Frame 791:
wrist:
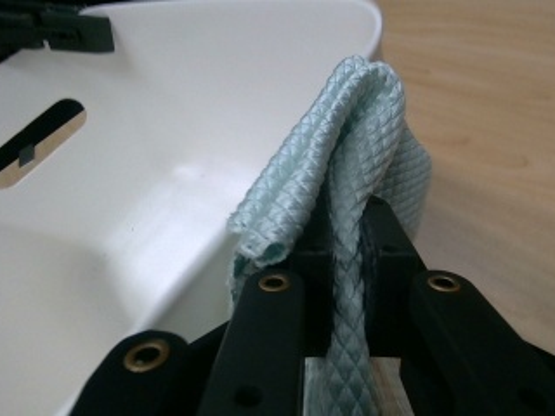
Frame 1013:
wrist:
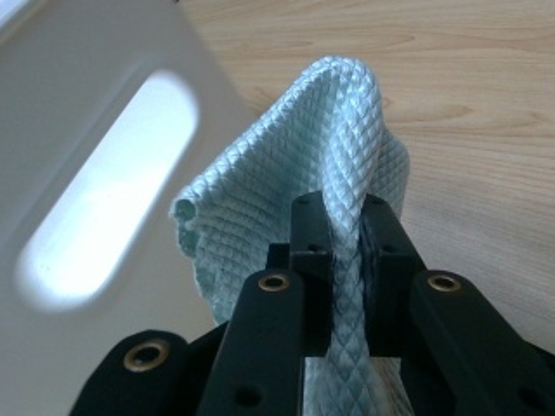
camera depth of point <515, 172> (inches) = 6.4
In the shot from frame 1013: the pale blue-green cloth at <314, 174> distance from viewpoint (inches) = 4.4
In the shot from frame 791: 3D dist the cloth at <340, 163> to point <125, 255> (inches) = 10.2
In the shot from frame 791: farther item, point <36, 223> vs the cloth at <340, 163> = point <36, 223>
